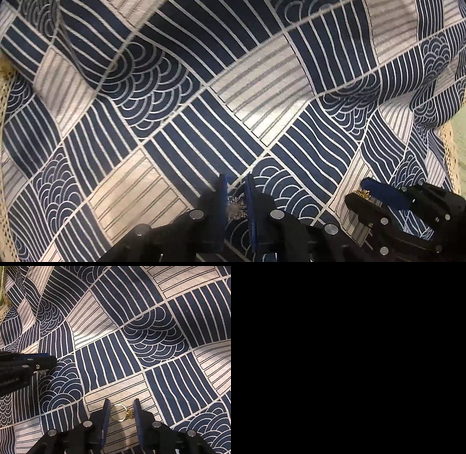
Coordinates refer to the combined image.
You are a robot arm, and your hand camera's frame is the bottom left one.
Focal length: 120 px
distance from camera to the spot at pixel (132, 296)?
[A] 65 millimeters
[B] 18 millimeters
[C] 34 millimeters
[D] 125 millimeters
[D]
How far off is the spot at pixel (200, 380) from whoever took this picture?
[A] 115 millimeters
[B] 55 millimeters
[A]
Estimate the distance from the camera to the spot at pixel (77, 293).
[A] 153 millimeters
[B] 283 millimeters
[A]
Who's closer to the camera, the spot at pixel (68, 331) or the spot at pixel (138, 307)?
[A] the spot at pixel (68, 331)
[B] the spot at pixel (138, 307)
[B]
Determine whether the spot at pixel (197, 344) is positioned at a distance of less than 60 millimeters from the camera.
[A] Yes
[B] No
[B]
